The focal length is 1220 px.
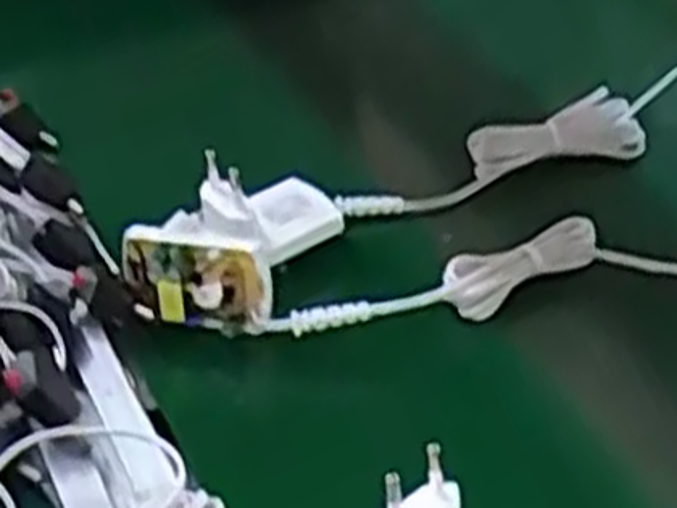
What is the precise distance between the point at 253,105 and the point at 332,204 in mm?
492

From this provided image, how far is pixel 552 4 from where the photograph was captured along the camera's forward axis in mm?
1058

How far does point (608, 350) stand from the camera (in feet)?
1.728

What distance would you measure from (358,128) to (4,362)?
68.4 centimetres

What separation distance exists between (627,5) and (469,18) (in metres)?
0.151

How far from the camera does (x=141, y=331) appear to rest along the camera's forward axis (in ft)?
1.582

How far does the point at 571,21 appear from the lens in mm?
1078

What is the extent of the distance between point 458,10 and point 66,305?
2.044 ft

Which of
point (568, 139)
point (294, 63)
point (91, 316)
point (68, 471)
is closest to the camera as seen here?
point (68, 471)

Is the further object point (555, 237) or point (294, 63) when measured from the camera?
point (294, 63)

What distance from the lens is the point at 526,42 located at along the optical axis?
3.540 feet

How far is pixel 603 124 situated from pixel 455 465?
0.179m

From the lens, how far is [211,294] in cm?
47.7

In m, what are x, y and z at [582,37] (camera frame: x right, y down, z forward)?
(0.218, -0.193, 1.097)

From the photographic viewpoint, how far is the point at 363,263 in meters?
0.538

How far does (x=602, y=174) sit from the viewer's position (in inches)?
22.85

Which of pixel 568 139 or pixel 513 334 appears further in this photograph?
pixel 568 139

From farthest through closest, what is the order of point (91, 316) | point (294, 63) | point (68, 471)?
1. point (294, 63)
2. point (91, 316)
3. point (68, 471)

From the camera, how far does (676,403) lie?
53.8 cm

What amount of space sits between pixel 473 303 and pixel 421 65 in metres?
0.588

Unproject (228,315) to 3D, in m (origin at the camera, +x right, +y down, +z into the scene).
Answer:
(-0.043, 0.024, 0.474)

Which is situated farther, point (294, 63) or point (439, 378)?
point (294, 63)

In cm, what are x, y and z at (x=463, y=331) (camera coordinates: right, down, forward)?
(5.1, 3.1, 50.1)
